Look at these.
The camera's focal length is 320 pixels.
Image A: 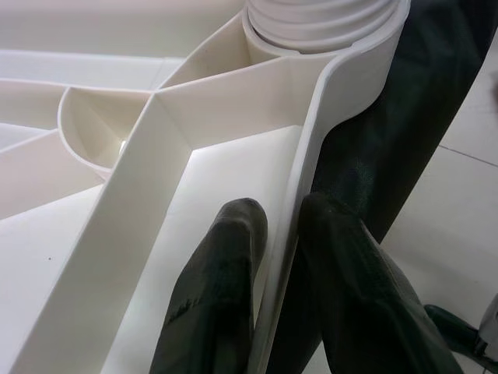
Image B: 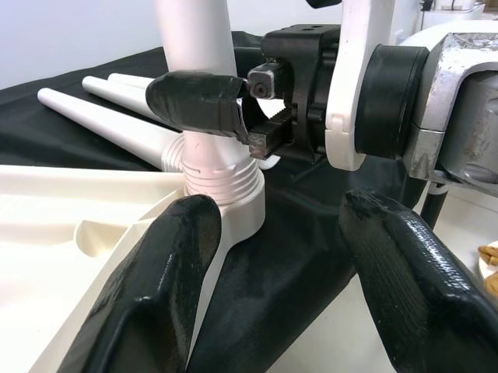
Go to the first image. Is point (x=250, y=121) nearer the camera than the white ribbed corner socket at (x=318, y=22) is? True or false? false
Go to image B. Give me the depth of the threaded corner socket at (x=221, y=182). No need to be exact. Somewhere near 19 centimetres.
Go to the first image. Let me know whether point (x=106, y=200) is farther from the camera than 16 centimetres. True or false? false
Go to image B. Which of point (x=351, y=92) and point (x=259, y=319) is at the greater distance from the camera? My answer is point (x=259, y=319).
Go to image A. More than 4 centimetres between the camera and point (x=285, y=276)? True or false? true
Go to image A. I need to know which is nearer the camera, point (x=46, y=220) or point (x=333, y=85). The closer one is point (x=333, y=85).
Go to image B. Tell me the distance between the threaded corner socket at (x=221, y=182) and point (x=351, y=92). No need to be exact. About 10 centimetres.
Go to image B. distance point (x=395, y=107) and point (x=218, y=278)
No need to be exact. It's about 14 centimetres.
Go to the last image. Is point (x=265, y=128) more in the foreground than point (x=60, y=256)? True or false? true
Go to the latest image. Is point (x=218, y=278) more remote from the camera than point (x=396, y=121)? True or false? true
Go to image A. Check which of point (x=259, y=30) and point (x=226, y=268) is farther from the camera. Point (x=259, y=30) is the more distant one.
